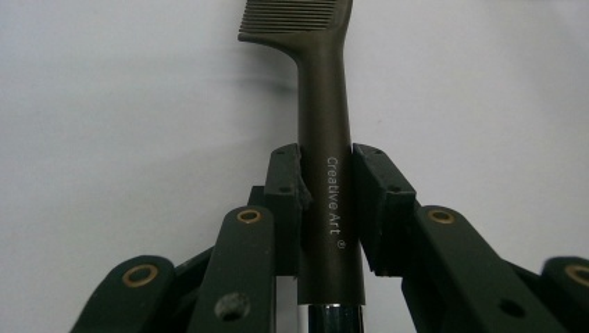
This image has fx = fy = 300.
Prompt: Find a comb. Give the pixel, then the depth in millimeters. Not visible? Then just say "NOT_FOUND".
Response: (x=322, y=104), 101 millimetres

